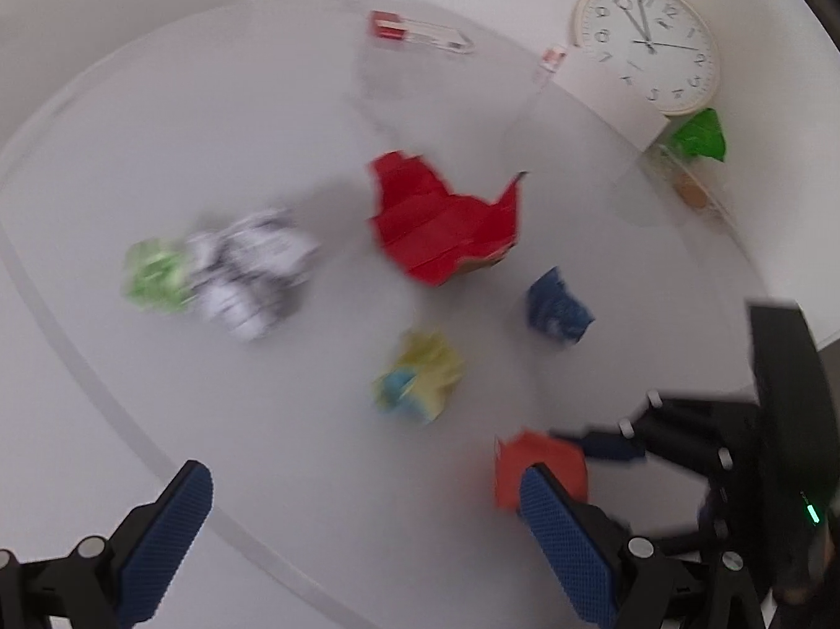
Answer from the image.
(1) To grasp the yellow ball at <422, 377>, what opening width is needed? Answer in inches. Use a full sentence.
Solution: Side to side, the width of the yellow ball at <422, 377> is about 1.3 inches.
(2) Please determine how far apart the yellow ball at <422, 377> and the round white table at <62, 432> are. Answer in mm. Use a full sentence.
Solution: The distance of the yellow ball at <422, 377> from the round white table at <62, 432> is about 201 millimeters.
